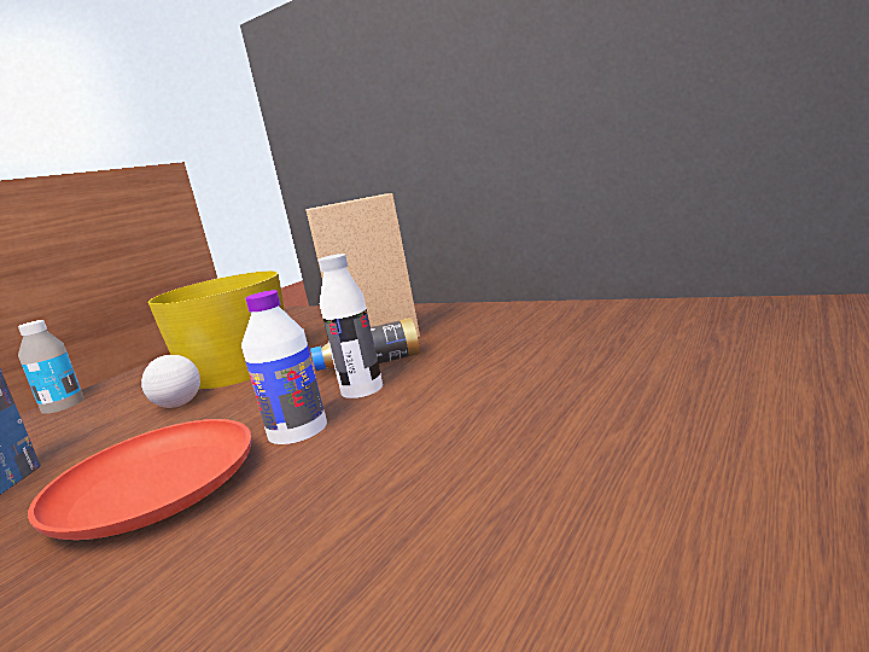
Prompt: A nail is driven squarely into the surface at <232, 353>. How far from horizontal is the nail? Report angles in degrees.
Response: Approx. 6°

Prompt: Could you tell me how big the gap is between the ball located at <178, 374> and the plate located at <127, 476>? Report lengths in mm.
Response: Approx. 100 millimetres

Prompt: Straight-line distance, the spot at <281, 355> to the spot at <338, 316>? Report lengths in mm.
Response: Approx. 96 millimetres

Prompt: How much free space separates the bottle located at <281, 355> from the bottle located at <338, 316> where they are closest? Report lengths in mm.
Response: Approx. 46 millimetres

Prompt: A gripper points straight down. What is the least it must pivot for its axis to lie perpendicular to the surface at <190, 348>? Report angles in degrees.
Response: Approx. 84°

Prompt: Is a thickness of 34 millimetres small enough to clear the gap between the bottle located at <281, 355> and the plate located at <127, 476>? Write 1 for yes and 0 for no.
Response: 0

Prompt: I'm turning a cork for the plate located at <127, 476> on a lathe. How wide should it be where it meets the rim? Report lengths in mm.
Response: Approx. 173 millimetres

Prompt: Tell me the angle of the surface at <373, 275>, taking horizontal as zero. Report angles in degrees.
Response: Approx. 90°

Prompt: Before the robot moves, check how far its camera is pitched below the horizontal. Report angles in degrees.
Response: Approx. 16°

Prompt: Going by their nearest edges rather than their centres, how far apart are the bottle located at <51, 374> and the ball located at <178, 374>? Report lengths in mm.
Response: Approx. 169 millimetres

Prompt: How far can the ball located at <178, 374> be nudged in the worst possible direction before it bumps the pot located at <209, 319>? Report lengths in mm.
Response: Approx. 13 millimetres

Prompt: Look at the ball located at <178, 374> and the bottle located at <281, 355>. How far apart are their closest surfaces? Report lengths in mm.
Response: Approx. 167 millimetres

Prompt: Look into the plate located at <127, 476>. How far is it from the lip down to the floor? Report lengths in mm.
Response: Approx. 19 millimetres

